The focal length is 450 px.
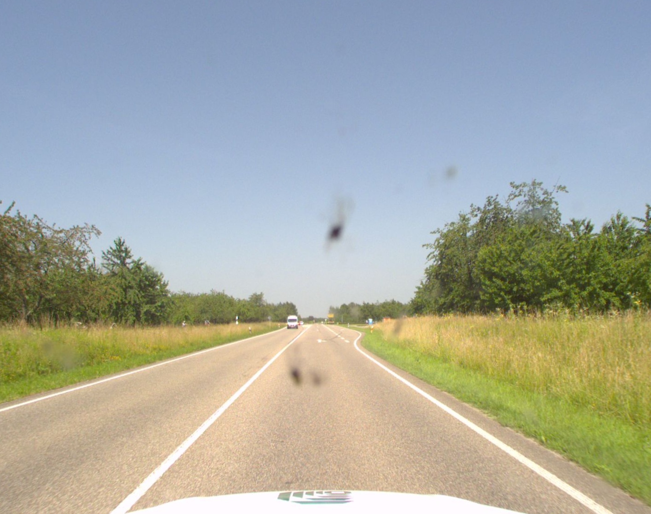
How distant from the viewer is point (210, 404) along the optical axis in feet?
26.8

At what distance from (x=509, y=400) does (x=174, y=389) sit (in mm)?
7050

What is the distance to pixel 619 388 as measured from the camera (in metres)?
7.38

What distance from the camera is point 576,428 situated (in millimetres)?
5728

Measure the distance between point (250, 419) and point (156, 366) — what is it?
9.86 meters

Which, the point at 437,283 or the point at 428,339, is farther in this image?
the point at 437,283

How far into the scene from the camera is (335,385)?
10.3 meters

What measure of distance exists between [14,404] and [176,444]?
5022 millimetres

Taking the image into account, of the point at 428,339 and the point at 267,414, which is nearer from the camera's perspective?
the point at 267,414

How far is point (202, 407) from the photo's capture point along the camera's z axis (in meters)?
7.81

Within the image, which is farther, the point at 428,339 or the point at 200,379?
the point at 428,339

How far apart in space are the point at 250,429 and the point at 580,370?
672cm

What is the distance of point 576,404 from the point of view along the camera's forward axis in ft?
26.0

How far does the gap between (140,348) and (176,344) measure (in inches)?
150

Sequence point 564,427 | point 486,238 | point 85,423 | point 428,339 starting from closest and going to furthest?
point 564,427 < point 85,423 < point 428,339 < point 486,238

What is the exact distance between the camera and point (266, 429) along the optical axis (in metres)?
6.10

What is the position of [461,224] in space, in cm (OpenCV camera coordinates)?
(1406, -313, 4874)

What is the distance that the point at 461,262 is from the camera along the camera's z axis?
140 ft

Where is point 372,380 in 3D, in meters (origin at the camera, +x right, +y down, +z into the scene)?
(1.20, 3.15, 11.39)

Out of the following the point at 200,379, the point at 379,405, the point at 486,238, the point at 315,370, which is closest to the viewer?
the point at 379,405

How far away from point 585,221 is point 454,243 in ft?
38.3

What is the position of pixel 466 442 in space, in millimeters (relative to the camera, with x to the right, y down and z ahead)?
(1747, 2285, 5461)

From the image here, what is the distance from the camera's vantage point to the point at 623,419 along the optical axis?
6646 millimetres
